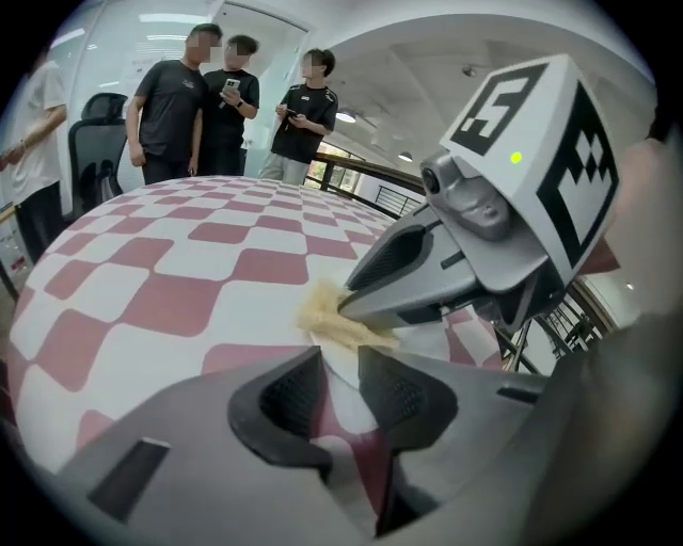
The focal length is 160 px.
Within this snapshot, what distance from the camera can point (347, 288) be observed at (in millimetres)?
139

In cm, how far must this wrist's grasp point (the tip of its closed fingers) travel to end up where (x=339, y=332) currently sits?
1.4

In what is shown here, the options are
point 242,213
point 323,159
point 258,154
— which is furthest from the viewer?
point 258,154

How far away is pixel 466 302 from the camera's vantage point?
78 mm

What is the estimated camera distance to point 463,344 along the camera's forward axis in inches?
6.50

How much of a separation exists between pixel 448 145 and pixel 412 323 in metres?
0.112

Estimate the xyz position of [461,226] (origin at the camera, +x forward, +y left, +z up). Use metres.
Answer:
(0.073, -0.067, 0.023)

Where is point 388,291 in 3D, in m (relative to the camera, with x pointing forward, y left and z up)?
(0.099, -0.033, -0.015)

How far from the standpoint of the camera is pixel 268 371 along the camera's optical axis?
7.3cm

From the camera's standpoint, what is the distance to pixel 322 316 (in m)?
0.124

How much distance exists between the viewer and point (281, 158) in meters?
1.178

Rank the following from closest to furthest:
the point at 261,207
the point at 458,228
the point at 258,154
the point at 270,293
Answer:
the point at 458,228 → the point at 270,293 → the point at 261,207 → the point at 258,154

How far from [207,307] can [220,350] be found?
4.3cm

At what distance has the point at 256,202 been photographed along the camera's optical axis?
36.2cm

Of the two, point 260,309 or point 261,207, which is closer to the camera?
point 260,309

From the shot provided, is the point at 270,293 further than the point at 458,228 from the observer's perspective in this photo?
Yes

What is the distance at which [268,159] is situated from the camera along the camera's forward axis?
1.192 m

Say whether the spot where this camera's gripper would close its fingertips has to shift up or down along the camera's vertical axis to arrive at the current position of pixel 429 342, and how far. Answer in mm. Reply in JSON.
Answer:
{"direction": "down", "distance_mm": 27}

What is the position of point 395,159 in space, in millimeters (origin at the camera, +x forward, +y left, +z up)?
(4729, -1975, 3740)

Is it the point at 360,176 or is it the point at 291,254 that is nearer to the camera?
the point at 291,254

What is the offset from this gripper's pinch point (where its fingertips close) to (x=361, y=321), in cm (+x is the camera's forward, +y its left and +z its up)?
(0.9, -1.0, 1.3)

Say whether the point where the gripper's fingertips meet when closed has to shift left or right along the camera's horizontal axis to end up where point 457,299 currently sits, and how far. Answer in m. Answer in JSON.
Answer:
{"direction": "right", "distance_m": 0.060}

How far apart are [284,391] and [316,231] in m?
0.275

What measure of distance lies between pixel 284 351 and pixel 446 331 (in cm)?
19.4

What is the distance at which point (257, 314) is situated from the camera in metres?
0.128

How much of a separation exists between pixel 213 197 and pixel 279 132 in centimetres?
128.0
